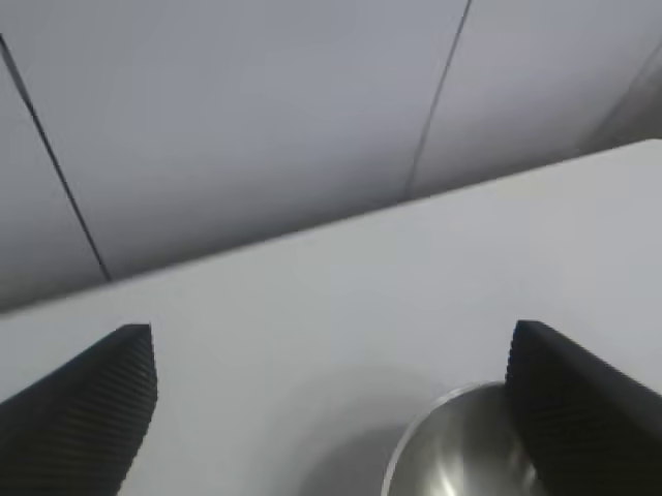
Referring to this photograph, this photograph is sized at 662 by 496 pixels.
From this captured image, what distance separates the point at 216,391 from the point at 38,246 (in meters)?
0.23

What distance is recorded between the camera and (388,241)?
1.849 ft

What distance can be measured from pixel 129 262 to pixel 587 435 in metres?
0.56

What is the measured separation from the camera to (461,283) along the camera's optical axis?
0.55 meters

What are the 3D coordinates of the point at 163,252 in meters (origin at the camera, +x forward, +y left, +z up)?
(0.591, 0.192, -0.020)

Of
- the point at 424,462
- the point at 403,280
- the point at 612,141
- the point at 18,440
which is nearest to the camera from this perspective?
the point at 18,440

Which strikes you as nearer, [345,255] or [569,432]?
[569,432]

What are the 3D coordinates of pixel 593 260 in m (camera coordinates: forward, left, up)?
(0.588, -0.279, -0.029)

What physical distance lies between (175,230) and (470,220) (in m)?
0.32

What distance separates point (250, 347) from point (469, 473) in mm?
208

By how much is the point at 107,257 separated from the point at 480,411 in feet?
1.30

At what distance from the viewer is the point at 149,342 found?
0.12m

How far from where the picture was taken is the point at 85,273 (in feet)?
1.84

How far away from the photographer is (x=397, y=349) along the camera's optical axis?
1.638 ft

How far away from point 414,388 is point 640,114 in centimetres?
61.1

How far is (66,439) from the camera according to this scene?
8.5cm

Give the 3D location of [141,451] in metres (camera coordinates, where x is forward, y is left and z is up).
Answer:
(0.425, 0.155, -0.171)

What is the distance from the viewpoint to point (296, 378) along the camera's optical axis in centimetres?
47.2

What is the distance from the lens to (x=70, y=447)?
0.09 metres

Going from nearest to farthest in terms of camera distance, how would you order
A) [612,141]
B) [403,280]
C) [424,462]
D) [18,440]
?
[18,440], [424,462], [403,280], [612,141]

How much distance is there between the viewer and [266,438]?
443 mm

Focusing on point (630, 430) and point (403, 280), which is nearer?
point (630, 430)

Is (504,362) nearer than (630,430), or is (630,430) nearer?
(630,430)
